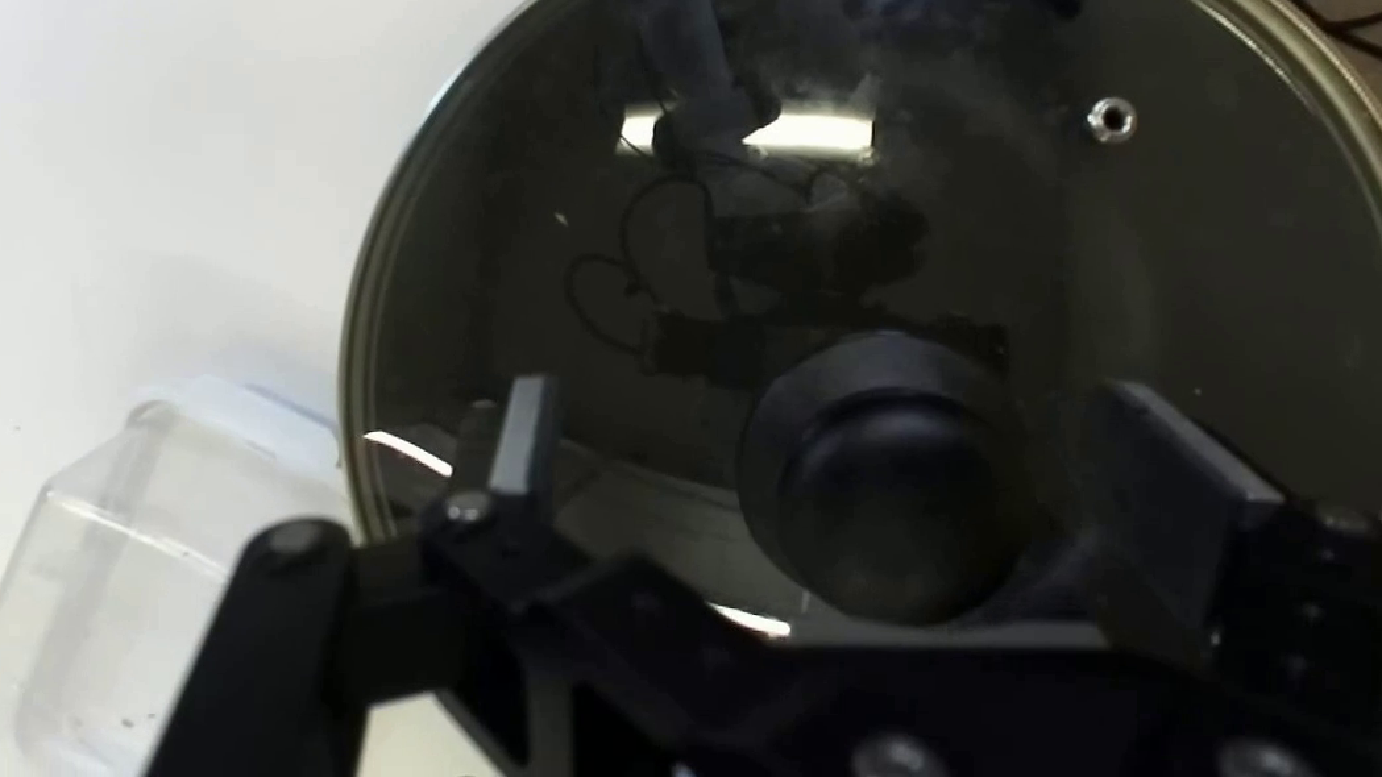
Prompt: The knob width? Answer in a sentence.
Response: For the knob, the width is 54 mm.

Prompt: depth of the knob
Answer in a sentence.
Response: The distance from the camera to the knob is 175 mm.

